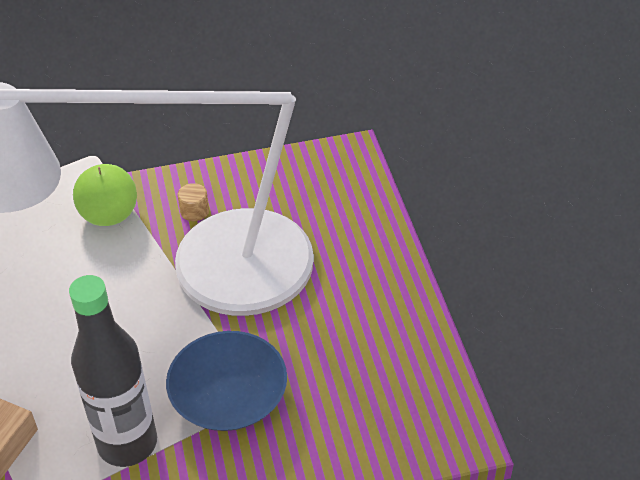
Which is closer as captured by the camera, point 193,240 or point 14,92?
point 14,92

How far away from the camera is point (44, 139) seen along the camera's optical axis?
104.7 centimetres

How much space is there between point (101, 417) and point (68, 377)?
14.8 centimetres

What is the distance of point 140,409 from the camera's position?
39.99 inches

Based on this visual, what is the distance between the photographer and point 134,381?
3.230 feet

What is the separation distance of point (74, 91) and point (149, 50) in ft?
5.992

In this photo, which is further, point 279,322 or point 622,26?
point 622,26

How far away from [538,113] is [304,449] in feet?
5.576

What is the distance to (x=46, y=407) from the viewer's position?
3.644 ft

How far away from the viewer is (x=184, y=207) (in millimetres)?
1271

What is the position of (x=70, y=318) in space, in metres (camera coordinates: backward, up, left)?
(-1.189, -0.085, 0.270)

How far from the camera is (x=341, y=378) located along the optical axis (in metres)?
1.131

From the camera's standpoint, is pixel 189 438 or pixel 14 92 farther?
pixel 189 438

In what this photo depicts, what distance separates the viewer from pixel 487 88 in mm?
2672

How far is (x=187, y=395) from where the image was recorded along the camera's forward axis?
1107mm

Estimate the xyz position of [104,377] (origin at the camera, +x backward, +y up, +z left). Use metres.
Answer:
(-0.959, -0.120, 0.188)

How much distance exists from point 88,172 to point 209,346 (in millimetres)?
265
